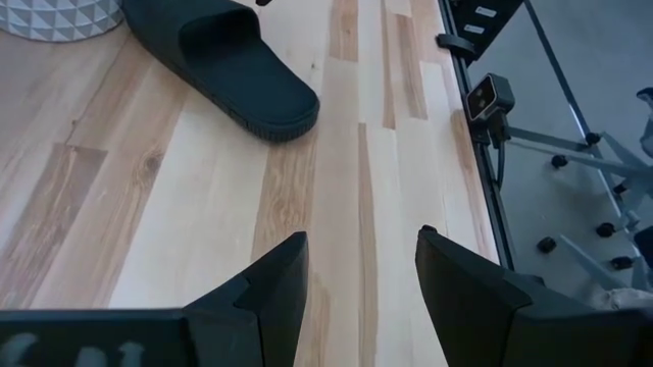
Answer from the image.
viewer distance to the spot at (378, 49) ... 44 cm
the spot at (7, 115) distance from viewpoint ... 27 cm
distance camera to the spot at (461, 57) ... 48 cm
range to the spot at (306, 65) ... 39 cm
